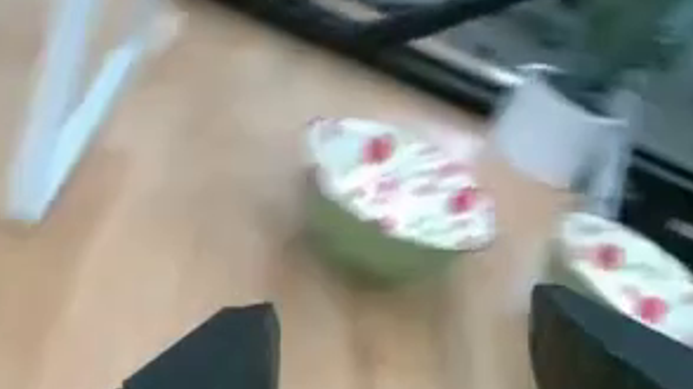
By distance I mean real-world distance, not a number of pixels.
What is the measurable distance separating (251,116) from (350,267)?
0.156 m

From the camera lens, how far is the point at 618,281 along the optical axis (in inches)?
20.64

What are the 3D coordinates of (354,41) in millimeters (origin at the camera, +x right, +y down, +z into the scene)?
(7, -142, 706)

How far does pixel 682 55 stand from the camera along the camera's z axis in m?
0.635

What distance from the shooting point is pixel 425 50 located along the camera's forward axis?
0.744 m

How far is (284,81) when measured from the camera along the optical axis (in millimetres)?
624

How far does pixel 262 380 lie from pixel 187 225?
331 millimetres

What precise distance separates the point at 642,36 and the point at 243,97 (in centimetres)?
32.8

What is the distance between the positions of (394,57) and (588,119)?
0.607 feet

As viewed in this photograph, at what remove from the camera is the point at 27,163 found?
1.089ft

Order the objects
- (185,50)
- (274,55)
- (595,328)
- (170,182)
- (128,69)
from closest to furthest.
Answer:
1. (595,328)
2. (170,182)
3. (128,69)
4. (185,50)
5. (274,55)

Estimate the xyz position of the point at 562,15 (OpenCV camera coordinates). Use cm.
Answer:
(19.6, -16.4, 69.8)

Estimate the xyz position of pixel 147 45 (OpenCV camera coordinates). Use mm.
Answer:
(-148, -110, 561)

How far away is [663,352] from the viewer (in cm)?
8.3

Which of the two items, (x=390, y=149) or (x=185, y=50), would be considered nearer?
(x=390, y=149)

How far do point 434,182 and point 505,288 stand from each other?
92 mm

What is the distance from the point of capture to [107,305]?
1.112 feet

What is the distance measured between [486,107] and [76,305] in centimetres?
49.8

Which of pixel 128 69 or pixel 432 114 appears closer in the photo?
pixel 128 69

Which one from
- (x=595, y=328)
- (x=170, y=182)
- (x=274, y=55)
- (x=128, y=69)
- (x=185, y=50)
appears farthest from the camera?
(x=274, y=55)

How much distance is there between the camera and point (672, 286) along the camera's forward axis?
51.5cm

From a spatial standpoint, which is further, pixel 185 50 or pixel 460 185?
pixel 185 50

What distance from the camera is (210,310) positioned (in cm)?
36.7
